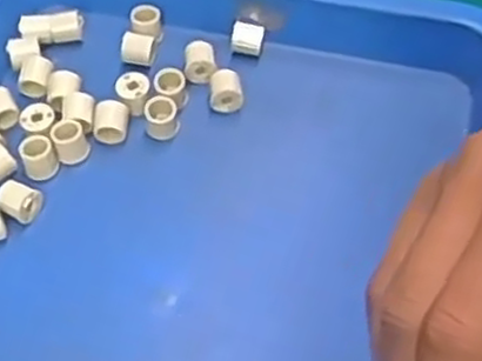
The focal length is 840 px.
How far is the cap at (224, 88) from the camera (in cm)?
50.8
